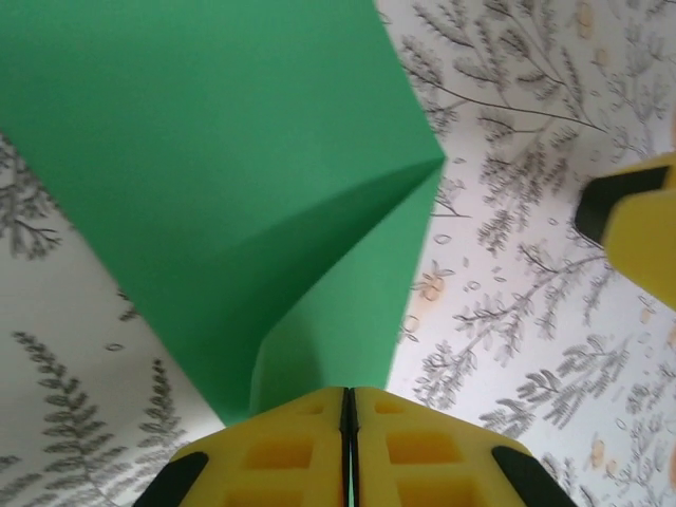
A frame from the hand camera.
The displacement from the fingertips to the thin bright green paper sheet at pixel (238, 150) in the end-effector frame is 2.8 cm left, 5.0 cm up and 3.4 cm forward.
